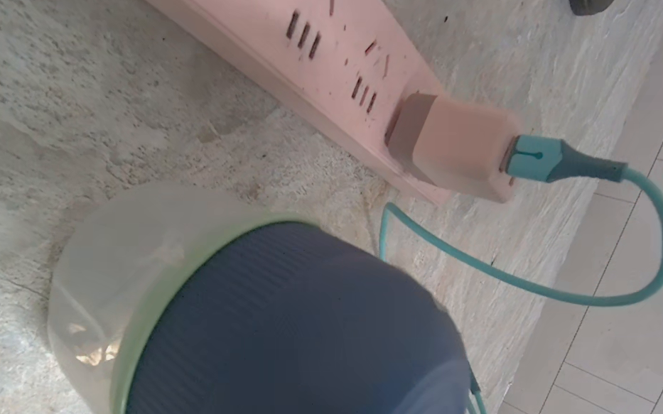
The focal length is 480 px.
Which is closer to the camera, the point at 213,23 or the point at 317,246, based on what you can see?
the point at 317,246

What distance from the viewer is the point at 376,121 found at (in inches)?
8.15

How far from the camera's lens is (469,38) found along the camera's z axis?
0.31 metres

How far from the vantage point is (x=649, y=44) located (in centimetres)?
66.5

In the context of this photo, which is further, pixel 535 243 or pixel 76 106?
pixel 535 243

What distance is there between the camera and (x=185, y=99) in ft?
0.54

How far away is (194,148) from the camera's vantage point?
0.17 meters

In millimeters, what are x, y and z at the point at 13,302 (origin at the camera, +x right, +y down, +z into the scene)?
(-97, 27, 132)

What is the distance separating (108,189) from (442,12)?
0.657ft

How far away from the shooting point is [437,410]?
9.6cm

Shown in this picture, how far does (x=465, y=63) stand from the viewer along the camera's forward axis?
1.022 ft

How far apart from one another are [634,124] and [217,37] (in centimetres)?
75.5

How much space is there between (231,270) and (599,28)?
19.80 inches

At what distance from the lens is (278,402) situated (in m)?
0.08

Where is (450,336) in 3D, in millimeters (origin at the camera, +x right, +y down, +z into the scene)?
(24, 26, 99)

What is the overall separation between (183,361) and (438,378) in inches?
1.96

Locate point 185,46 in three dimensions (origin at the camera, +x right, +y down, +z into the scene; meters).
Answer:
(-0.049, -0.048, 0.160)

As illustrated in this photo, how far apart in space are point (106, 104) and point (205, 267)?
3.03 inches

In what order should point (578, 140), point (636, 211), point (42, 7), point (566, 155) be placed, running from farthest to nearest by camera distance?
point (636, 211) > point (578, 140) > point (566, 155) > point (42, 7)

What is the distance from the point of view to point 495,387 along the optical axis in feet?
2.15

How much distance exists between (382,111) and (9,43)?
135 millimetres

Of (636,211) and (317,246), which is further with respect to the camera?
(636,211)

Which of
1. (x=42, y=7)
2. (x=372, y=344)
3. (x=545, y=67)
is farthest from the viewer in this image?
(x=545, y=67)
